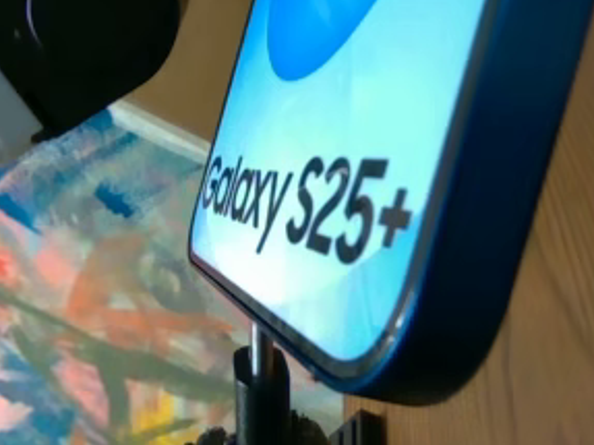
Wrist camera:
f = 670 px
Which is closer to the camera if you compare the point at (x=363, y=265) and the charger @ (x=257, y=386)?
the point at (x=363, y=265)
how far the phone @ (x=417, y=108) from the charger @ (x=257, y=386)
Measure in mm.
43 millimetres
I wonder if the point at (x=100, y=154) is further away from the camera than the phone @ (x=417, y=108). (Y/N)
Y
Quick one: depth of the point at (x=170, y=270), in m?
1.019 metres
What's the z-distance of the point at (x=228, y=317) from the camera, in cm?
107.4 centimetres
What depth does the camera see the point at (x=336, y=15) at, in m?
0.075 metres
